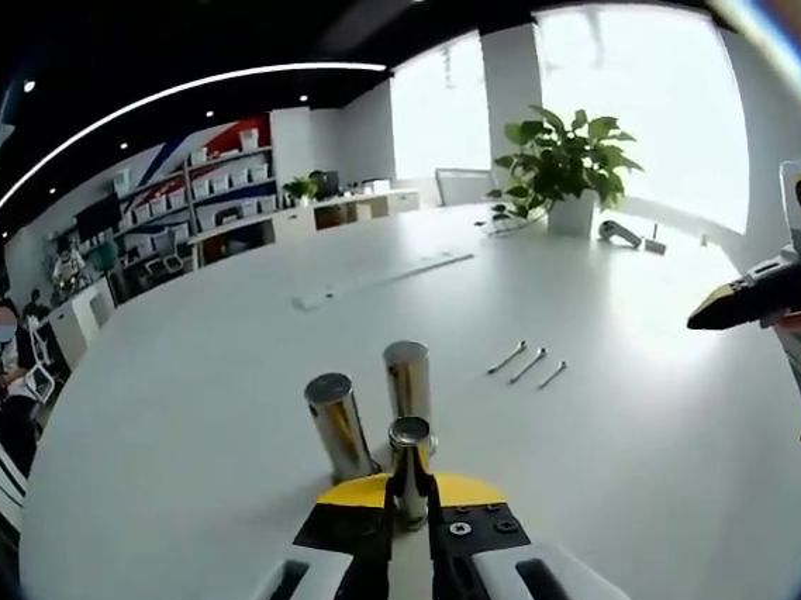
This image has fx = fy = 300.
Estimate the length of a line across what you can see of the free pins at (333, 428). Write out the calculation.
Real size ≈ 1.8 cm
Edge pixels: (319, 433), (360, 420)
Size in pixels = sqrt((360 - 319)^2 + (433 - 420)^2) = 43 px
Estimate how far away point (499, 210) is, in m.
0.61
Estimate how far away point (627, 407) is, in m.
0.16
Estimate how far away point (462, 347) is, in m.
0.25
